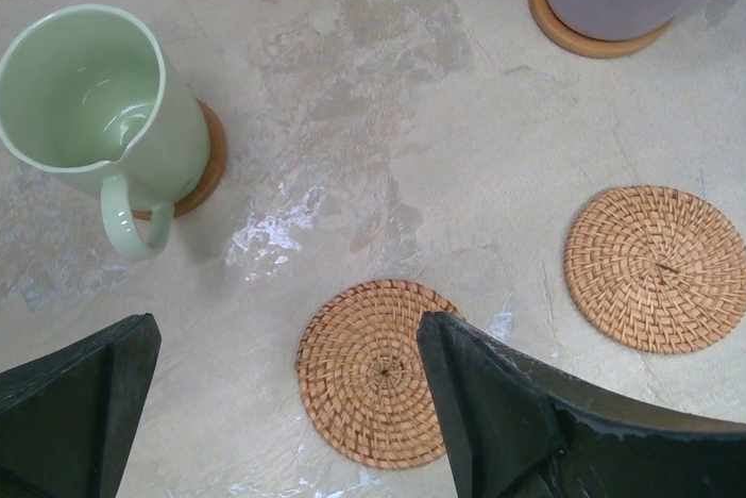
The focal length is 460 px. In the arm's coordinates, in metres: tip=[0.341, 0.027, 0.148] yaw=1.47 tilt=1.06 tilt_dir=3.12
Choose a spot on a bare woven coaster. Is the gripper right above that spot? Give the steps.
Bare woven coaster: at (656, 253)
Where the gripper would land: (327, 335)
Gap right in the image: about 0.189 m
Gap up in the image: about 0.045 m
Image right, in the arm's axes = (cos(yaw), sin(yaw)) = (cos(1.47), sin(1.47)) = (0.101, 0.995)
Image up, in the arm's axes = (-sin(yaw), cos(yaw)) = (-0.995, 0.101)
Move = gap right * image right + gap up * image up = 0.189 * (0.101, 0.995) + 0.045 * (-0.995, 0.101) = (-0.026, 0.193) m
Target = tip + move = (0.341, 0.027) + (-0.026, 0.193) = (0.315, 0.220) m
Length of the move = sqrt((-0.026)^2 + 0.193^2) = 0.195 m
Lined up (within 0.02 m)? 0.195 >= 0.02, so no
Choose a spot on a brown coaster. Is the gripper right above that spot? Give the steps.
Brown coaster: at (580, 45)
Where the gripper would land: (327, 335)
Gap right in the image: about 0.161 m
Gap up in the image: about 0.178 m
Image right, in the arm's axes = (cos(yaw), sin(yaw)) = (cos(1.47), sin(1.47)) = (0.101, 0.995)
Image up, in the arm's axes = (-sin(yaw), cos(yaw)) = (-0.995, 0.101)
Move = gap right * image right + gap up * image up = 0.161 * (0.101, 0.995) + 0.178 * (-0.995, 0.101) = (-0.161, 0.178) m
Target = tip + move = (0.341, 0.027) + (-0.161, 0.178) = (0.180, 0.205) m
Length of the move = sqrt((-0.161)^2 + 0.178^2) = 0.240 m
Lined up (within 0.02 m)? 0.240 >= 0.02, so no
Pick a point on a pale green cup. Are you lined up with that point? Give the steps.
Pale green cup: at (96, 110)
Where the gripper would land: (327, 335)
Gap right in the image: about -0.136 m
Gap up in the image: about 0.133 m
Image right, in the arm's axes = (cos(yaw), sin(yaw)) = (cos(1.47), sin(1.47)) = (0.101, 0.995)
Image up, in the arm's axes = (-sin(yaw), cos(yaw)) = (-0.995, 0.101)
Move = gap right * image right + gap up * image up = -0.136 * (0.101, 0.995) + 0.133 * (-0.995, 0.101) = (-0.146, -0.122) m
Target = tip + move = (0.341, 0.027) + (-0.146, -0.122) = (0.195, -0.095) m
Length of the move = sqrt((-0.146)^2 + (-0.122)^2) = 0.190 m
Lined up (within 0.02 m)? 0.190 >= 0.02, so no
